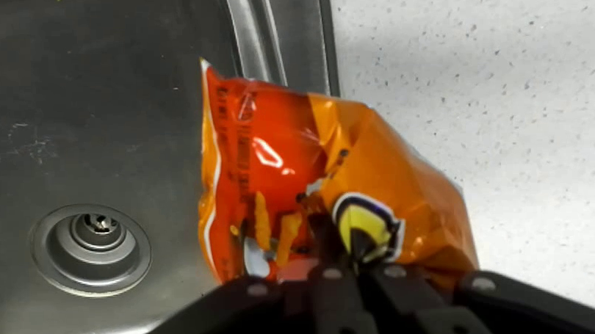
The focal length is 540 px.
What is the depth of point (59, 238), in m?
0.54
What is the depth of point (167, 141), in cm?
45.4
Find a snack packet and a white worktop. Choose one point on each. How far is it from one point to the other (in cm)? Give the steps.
Snack packet: pixel (333, 176), depth ≈ 14.7 cm
White worktop: pixel (554, 153), depth ≈ 33.5 cm
Gap across the image ≈ 17.3 cm
Depth gap = 33.5 - 14.7 = 18.8 cm
Distance = √(gap across the image² + depth gap²) = √(17.3² + 18.8²) = 25.5 cm
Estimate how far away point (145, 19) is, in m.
0.39
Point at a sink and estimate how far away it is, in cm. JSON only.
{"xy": [296, 15], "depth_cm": 27.1}
